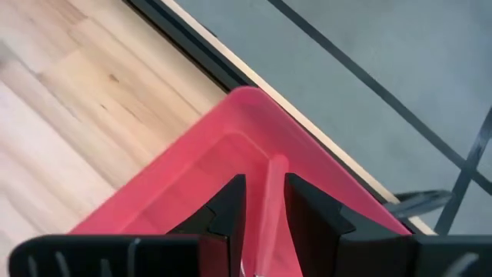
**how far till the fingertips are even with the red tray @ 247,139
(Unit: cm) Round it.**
About 13 centimeters along the axis.

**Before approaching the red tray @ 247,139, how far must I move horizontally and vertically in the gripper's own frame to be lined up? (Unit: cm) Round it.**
Move the gripper 1 centimeter to the left and 3 centimeters down.

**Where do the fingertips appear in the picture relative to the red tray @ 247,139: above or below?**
In the picture, the fingertips are below the red tray @ 247,139.

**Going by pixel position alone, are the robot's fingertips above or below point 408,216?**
In the image, the robot's fingertips are above point 408,216.

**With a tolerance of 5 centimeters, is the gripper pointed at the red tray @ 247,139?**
Yes.

